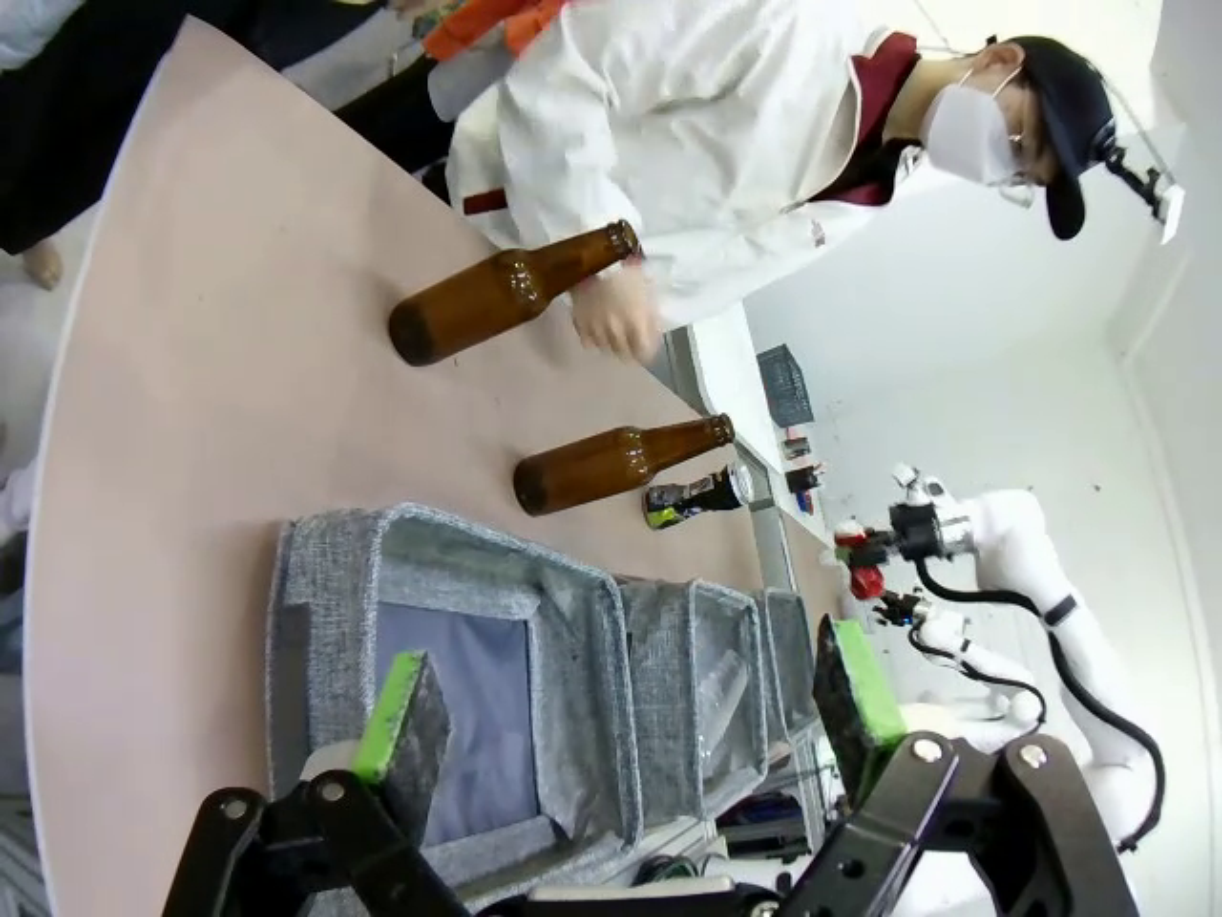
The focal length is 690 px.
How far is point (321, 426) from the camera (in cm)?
41.1
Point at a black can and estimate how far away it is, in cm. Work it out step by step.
Pixel: (673, 505)
Endpoints: (643, 511), (750, 481)
Size in the image = sqrt((750 - 643)^2 + (511 - 481)^2) = 111 px
Real size: about 13.3 cm
Distance from the camera = focal length * real size / size in the image = 690 * 13.3 / 111 = 82.7 cm
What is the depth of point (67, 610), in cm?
23.1
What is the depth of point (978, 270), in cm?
274.4
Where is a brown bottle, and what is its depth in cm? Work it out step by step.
Pixel: (503, 291)
Endpoints: (497, 254), (530, 320)
Size in the image = sqrt((530 - 497)^2 + (320 - 254)^2) = 74 px
Real size: about 5.2 cm
Distance from the camera = focal length * real size / size in the image = 690 * 5.2 / 74 = 48.5 cm
